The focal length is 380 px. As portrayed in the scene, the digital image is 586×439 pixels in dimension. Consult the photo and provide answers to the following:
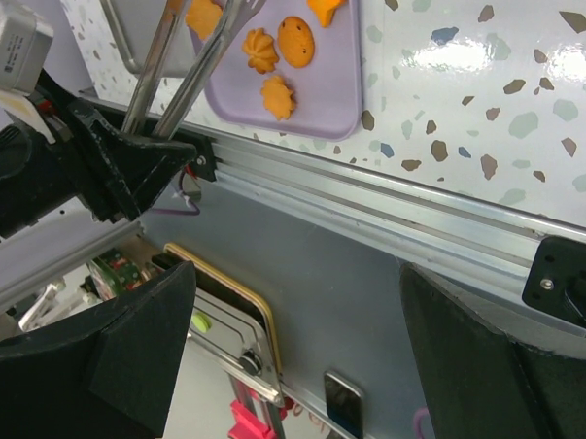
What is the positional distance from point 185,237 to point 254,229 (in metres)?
0.25

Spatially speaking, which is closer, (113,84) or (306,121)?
(306,121)

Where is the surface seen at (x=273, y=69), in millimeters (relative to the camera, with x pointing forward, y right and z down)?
(386, -20, -151)

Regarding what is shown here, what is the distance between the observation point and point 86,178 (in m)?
0.27

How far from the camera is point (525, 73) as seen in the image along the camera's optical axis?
0.25 m

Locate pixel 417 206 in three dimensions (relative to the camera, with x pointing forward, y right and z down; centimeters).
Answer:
(35.8, 11.7, -1.2)

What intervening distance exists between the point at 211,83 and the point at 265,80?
9.4cm

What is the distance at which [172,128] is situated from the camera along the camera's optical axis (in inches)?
12.53

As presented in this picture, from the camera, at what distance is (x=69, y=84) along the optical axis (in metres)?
0.73

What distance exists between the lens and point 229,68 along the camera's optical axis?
0.43 m

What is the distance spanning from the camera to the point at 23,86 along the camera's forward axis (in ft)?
0.70

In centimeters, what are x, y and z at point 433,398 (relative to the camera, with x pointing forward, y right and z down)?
(11.0, 4.1, 5.3)

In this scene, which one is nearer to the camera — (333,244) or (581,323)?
(581,323)

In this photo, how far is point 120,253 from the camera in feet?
2.85

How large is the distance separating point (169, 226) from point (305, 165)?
1.452 ft

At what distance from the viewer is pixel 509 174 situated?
0.29 meters

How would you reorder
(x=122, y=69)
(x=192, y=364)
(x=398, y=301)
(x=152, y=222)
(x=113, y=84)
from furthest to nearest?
(x=192, y=364) → (x=152, y=222) → (x=113, y=84) → (x=122, y=69) → (x=398, y=301)

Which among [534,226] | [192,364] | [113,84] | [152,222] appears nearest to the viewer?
[534,226]

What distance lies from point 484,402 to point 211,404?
6.640 ft

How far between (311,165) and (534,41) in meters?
0.24

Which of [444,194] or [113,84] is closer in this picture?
[444,194]

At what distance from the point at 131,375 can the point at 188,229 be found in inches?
25.82

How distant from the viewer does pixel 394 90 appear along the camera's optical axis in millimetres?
318
